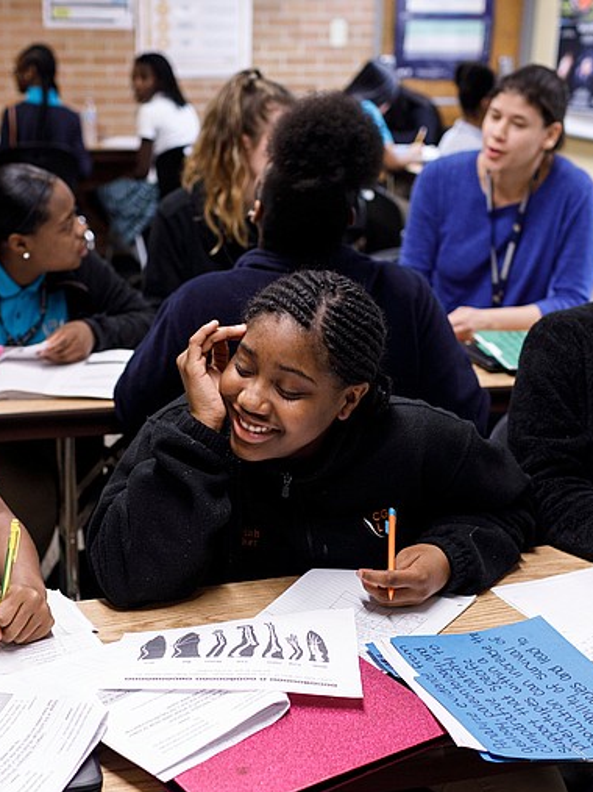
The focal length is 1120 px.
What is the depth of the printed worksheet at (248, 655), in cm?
132.1
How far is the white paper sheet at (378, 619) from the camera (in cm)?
149.3
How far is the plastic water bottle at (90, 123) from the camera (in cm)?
668.4
